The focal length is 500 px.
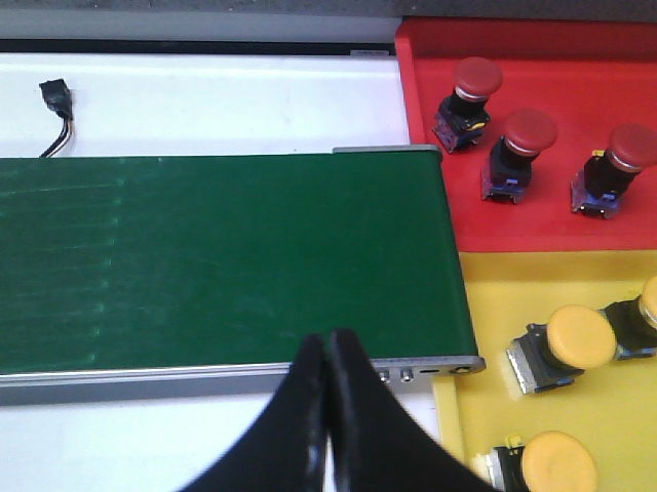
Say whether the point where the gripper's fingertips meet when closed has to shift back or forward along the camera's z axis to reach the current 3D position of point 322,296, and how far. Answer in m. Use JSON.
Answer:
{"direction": "forward", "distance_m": 0.192}

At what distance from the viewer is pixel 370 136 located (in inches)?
18.04

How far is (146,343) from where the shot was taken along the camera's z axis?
0.290m

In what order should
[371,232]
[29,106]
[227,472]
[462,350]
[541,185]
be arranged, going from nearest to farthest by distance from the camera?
[227,472]
[462,350]
[371,232]
[541,185]
[29,106]

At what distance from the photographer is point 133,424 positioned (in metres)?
0.334

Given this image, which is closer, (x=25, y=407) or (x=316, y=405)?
(x=316, y=405)

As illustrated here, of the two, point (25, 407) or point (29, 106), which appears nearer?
point (25, 407)

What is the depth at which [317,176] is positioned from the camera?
35.0 cm

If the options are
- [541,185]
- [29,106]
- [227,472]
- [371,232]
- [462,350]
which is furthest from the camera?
[29,106]

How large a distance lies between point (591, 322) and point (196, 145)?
33.3 centimetres

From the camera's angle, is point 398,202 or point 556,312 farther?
point 398,202

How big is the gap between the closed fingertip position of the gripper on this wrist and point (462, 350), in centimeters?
19.6

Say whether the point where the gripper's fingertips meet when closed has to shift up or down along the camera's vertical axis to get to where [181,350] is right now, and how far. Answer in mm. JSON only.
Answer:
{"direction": "down", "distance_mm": 34}

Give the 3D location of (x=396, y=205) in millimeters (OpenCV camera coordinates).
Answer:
(48, -19, 341)

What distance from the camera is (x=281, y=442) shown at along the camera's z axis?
0.235 feet

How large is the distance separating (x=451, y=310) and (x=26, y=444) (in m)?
0.283

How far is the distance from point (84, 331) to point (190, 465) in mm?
109

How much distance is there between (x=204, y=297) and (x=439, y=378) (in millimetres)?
156

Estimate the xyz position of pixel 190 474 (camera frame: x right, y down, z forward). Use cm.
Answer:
(-8.5, 15.1, 32.1)

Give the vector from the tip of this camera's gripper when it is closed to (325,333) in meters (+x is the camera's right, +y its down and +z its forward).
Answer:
(-0.002, 0.027, 0.181)

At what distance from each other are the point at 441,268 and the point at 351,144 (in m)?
0.175

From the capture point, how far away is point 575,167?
44.3 cm

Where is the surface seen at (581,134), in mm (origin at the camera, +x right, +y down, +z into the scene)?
(233, -90, 463)

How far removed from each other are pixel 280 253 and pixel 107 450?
168 mm

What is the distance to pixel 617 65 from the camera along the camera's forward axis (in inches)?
20.00

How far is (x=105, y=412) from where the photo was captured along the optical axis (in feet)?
1.107

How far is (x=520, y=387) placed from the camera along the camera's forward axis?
1.143ft
